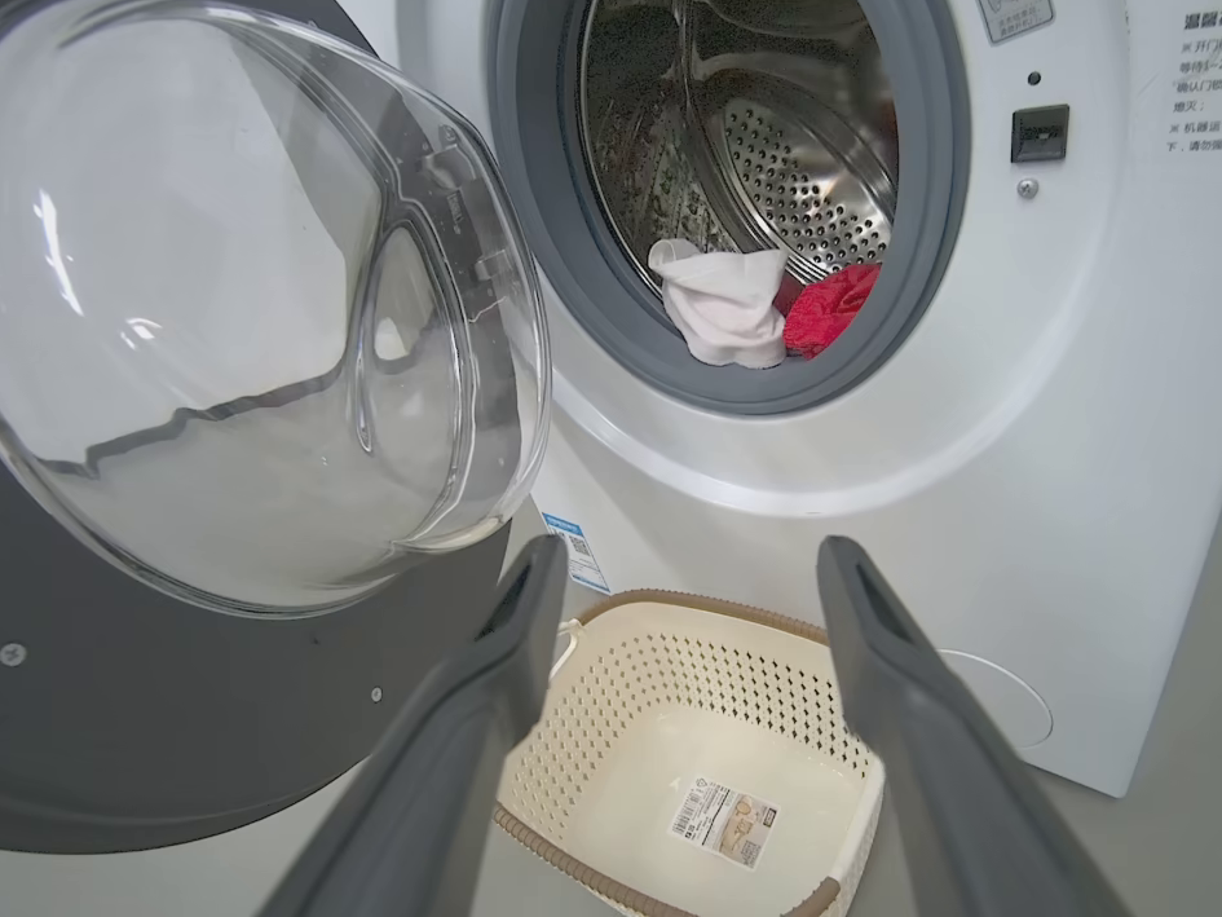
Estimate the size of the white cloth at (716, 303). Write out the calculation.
True size ≈ 8.9 cm
Edge pixels: (715, 365), (718, 253)
Size in the image = √((718 - 715)² + (365 - 253)²) = 112 px
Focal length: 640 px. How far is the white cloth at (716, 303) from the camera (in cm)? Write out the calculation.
Distance from the camera = focal length · true size / size in the image = 640 · 8.9 / 112 = 50.9 cm
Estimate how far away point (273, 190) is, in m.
0.268
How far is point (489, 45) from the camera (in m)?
0.423
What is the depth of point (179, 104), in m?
0.241
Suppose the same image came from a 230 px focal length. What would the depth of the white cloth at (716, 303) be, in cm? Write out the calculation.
Distance from the camera = focal length · true size / size in the image = 230 · 8.9 / 112 = 18.3 cm
